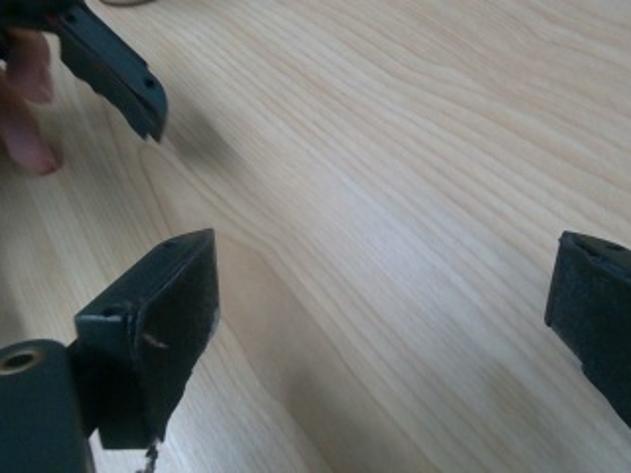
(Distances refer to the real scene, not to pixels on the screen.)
1. The point at x=361, y=308 is how far from the point at x=14, y=127? Use a full sentence.
A string stretched from the point at x=14, y=127 to the point at x=361, y=308 would measure 15.8 cm.
2. What's the camera's distance to the point at x=133, y=103? Use a full sentence.
The point at x=133, y=103 lies at roughly 14.2 cm from the camera.
3. From where this photo was taken, how far away is the point at x=4, y=93? Use a full sentence.
The point at x=4, y=93 is at a depth of 17.6 cm.
4. How far away does the point at x=14, y=127 sit from the point where this was shot? Use a full sentence.
In this image, the depth of the point at x=14, y=127 is roughly 17.9 cm.
5. what is distance between the point at x=259, y=105 and the point at x=30, y=127
Use a full sentence.
The vector from the point at x=259, y=105 to the point at x=30, y=127 has a length of 9.4 cm.
6. I want to know how far the point at x=30, y=127 is from the camera. Use a full sentence.
From the viewpoint of this photo, the point at x=30, y=127 is 18.2 cm away.
7. The point at x=361, y=308 further away than the point at x=259, y=105? Reply YES or NO.
NO
